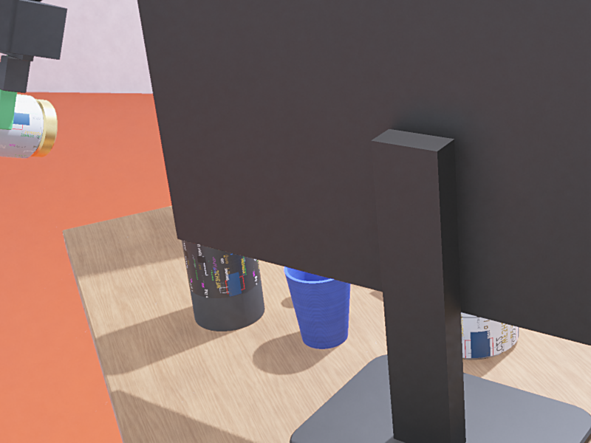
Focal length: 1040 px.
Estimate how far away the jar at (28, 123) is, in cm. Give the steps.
Actual size: about 5.9 cm
Endpoints: (26, 157), (31, 97)
Apparent size = sqrt((31 - 26)^2 + (157 - 97)^2) = 60 px
Depth = focal length * actual size / apparent size = 1040 * 5.9 / 60 = 102.3 cm
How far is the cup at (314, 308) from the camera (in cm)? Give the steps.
Actual size: about 5.4 cm
Endpoints: (294, 307), (349, 310)
Apparent size = sqrt((349 - 294)^2 + (310 - 307)^2) = 55 px
Depth = focal length * actual size / apparent size = 1040 * 5.4 / 55 = 102.1 cm
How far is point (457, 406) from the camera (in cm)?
83.9
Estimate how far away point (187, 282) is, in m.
1.19
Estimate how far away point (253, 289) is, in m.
1.08
